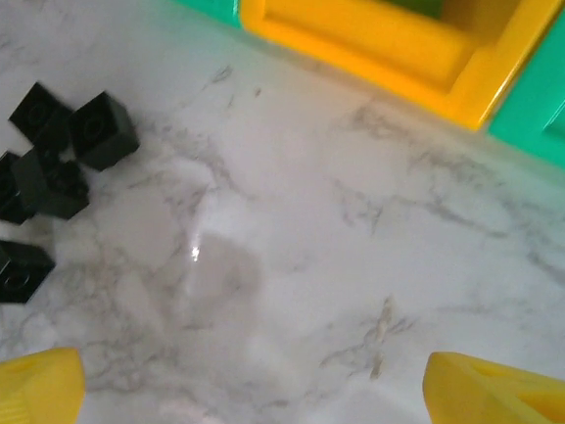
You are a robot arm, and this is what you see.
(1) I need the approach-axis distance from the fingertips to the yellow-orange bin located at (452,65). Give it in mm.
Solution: 80 mm.
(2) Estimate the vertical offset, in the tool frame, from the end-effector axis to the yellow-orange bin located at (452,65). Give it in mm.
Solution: Up by 66 mm.
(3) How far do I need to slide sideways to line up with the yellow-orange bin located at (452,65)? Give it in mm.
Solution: Right by 71 mm.
